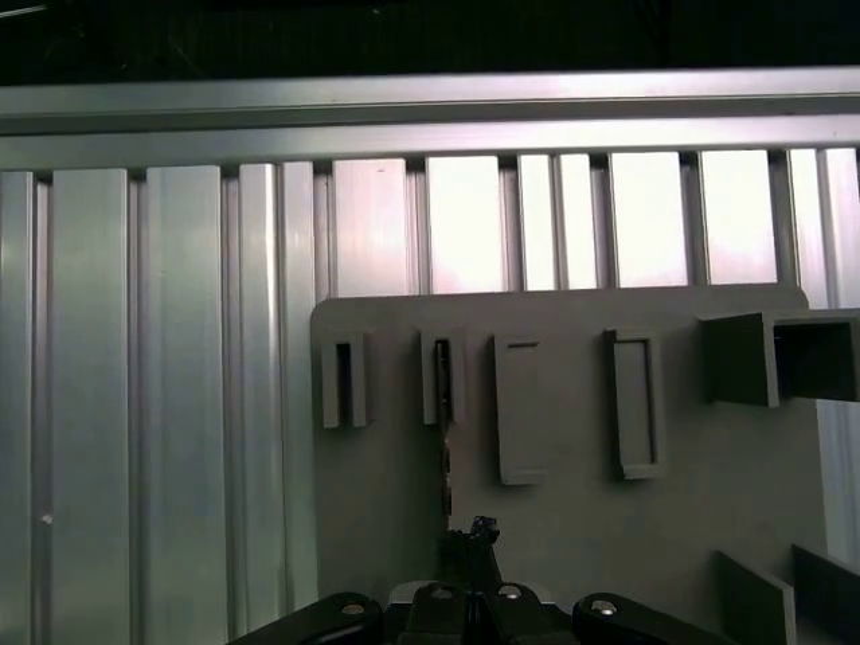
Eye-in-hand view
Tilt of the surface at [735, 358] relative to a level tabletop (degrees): 90
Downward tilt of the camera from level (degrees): 86
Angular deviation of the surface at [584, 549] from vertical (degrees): 89
